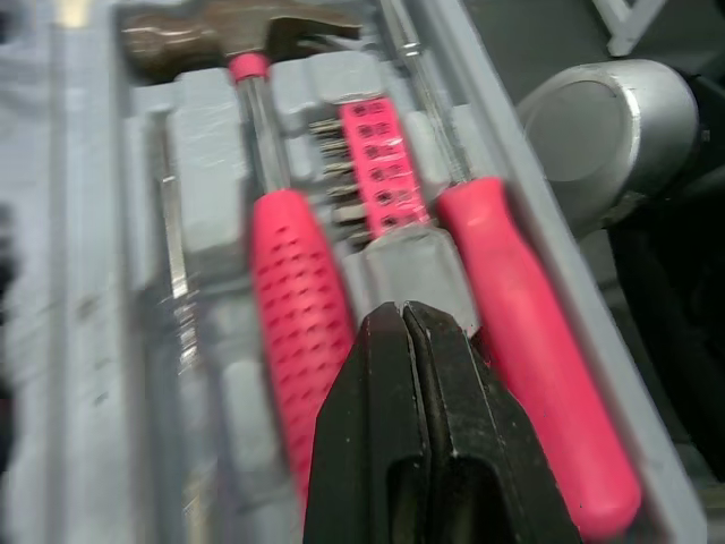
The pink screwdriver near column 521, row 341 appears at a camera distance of 9 centimeters.
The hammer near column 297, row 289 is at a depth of 10 centimeters.
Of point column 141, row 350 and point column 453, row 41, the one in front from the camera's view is point column 141, row 350.
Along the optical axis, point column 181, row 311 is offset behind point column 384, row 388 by 4 centimeters.
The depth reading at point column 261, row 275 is 11 centimeters.
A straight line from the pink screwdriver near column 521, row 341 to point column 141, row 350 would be 9 centimeters long.
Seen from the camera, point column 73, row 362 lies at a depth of 10 centimeters.
